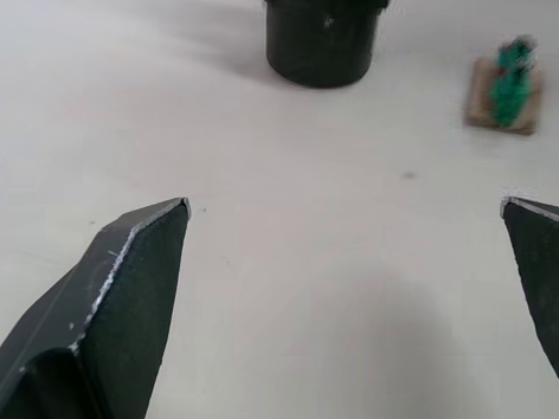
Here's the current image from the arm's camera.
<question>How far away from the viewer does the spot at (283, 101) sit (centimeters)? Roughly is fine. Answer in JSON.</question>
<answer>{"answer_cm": 19}</answer>
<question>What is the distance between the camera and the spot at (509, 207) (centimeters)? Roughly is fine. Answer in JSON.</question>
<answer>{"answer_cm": 10}</answer>
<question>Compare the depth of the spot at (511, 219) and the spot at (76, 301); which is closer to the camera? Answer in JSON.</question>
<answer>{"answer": "spot at (76, 301)"}</answer>
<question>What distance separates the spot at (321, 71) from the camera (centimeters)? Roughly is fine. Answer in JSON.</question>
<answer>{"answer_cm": 19}</answer>
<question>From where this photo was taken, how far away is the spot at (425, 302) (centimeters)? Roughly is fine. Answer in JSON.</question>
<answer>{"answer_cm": 12}</answer>
